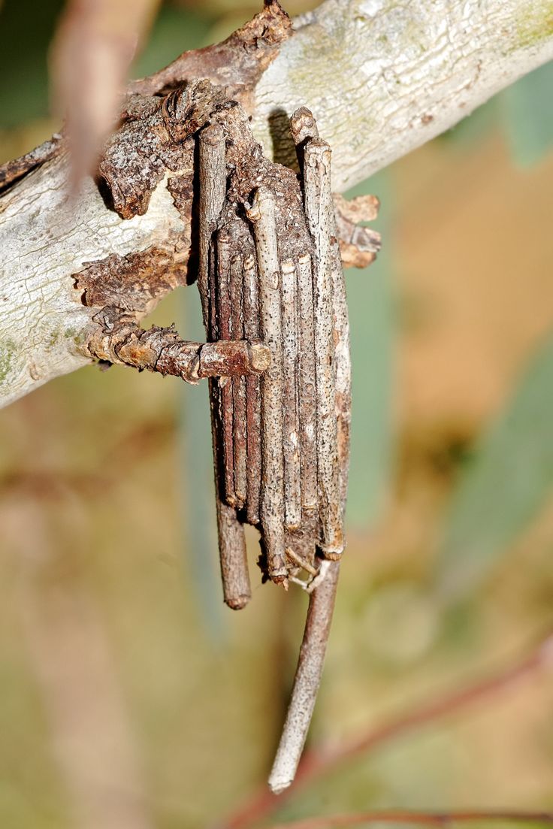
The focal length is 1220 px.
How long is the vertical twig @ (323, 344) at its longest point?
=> 3.3 cm
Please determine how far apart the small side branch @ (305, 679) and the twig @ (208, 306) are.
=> 3.3 cm
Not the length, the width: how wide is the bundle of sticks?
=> 1.1 cm
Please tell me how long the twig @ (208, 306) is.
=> 3.9 cm
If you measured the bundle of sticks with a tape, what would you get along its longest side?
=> 5.5 cm
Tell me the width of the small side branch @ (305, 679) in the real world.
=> 0.2 cm
